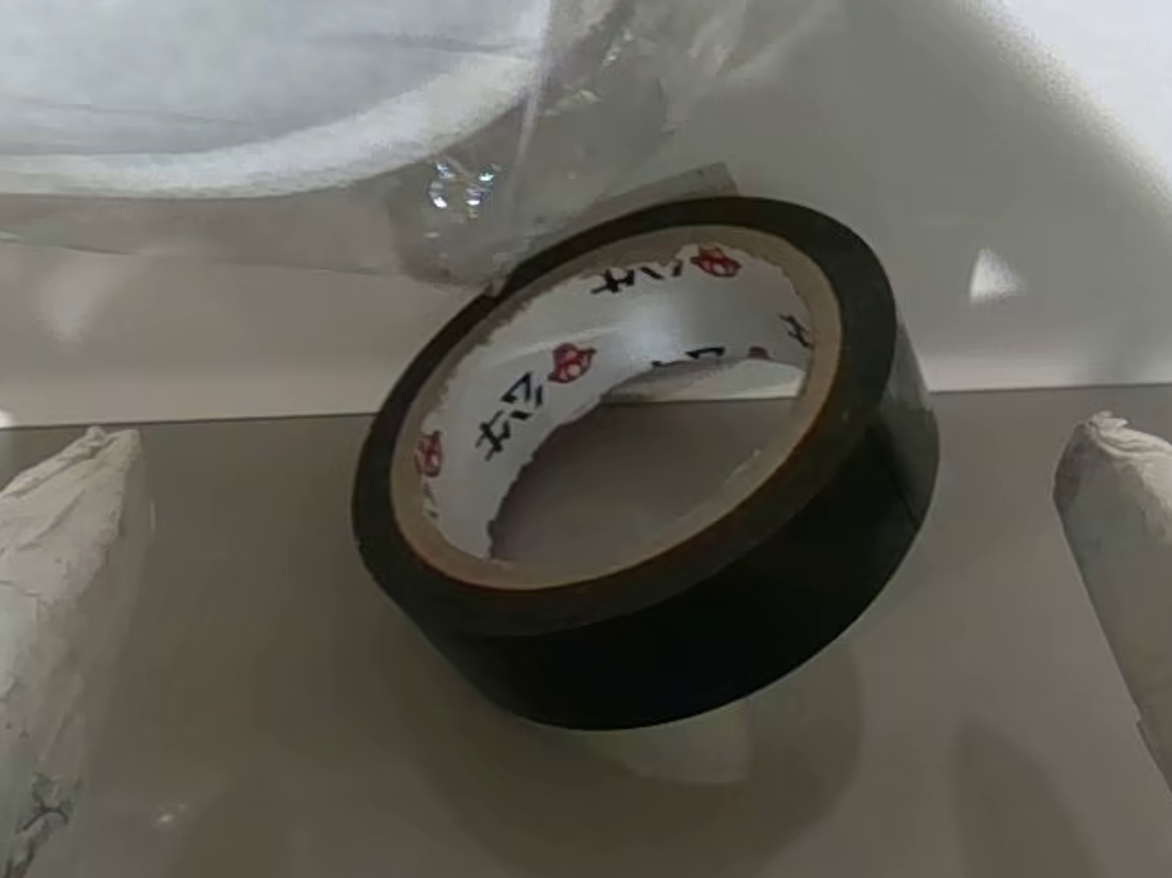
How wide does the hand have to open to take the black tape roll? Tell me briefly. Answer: The physical width of the black tape roll comes out to 2.6 inches.
